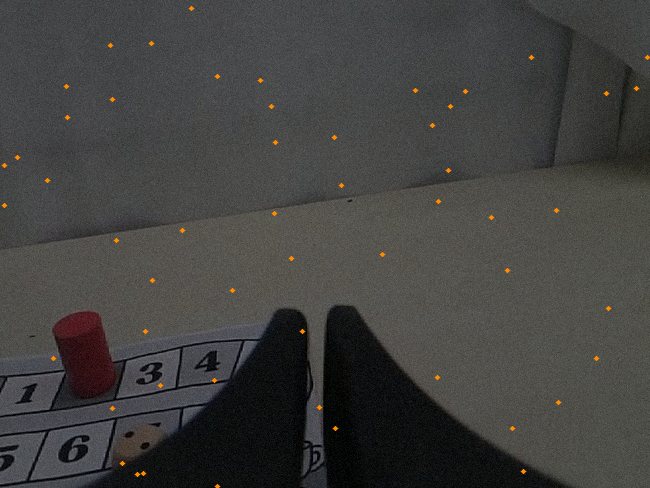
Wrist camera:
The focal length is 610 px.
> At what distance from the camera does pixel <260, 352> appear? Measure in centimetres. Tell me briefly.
Estimated at 9.6 centimetres.
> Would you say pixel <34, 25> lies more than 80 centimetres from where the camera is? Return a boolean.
False
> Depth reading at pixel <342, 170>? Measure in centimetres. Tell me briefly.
I'd estimate 74.3 centimetres.
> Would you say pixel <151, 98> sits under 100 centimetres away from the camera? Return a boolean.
True
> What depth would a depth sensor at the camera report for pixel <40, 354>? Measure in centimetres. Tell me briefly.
Somewhere near 50.4 centimetres.
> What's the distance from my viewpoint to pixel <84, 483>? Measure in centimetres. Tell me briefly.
Estimated at 38.2 centimetres.
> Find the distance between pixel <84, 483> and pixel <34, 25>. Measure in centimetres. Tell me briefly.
It comes to 46.4 centimetres.
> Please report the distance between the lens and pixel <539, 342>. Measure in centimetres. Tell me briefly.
Pixel <539, 342> sits about 47.4 centimetres away.
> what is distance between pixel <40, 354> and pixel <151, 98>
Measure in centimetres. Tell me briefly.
Close to 30.4 centimetres.
